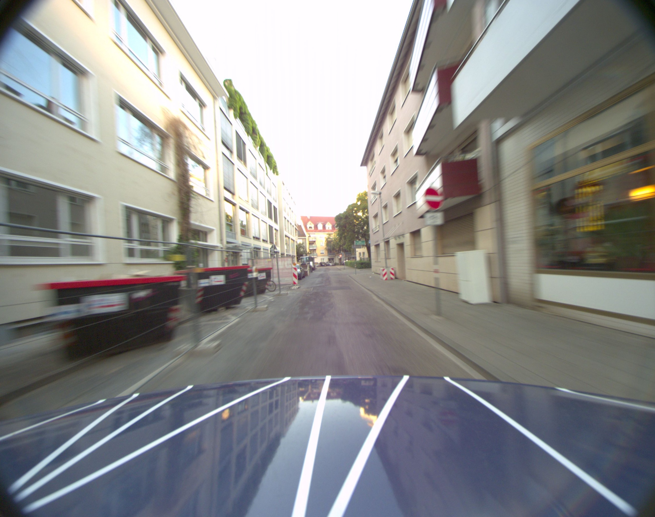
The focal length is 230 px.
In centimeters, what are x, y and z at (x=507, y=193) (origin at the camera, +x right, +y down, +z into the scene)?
(451, -171, 580)

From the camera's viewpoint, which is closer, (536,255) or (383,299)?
(536,255)

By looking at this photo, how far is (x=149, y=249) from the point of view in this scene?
10908mm

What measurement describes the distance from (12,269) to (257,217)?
1932 cm

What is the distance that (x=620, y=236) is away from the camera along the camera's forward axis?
3764 millimetres

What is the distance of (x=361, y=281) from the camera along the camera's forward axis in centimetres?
1734

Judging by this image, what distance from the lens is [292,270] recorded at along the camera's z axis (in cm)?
1376

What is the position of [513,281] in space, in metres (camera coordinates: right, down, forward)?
(4.66, 0.51, 5.81)

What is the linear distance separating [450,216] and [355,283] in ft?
30.9

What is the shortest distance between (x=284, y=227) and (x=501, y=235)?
34.6m

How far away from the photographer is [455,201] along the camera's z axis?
6.52m

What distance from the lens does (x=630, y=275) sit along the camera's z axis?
11.8 feet

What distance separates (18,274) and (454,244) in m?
12.4

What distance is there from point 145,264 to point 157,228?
68.3 inches

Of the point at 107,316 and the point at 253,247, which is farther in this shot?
the point at 253,247

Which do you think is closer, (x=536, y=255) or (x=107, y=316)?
(x=107, y=316)

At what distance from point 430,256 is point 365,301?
356 cm

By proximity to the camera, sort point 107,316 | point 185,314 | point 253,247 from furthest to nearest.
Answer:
point 253,247 → point 185,314 → point 107,316

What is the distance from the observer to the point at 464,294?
6.60m

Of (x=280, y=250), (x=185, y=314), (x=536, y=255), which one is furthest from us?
(x=280, y=250)

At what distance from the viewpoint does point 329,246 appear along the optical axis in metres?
77.7

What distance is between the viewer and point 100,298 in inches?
149

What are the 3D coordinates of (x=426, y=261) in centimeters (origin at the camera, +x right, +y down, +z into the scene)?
(449, 1, 1056)
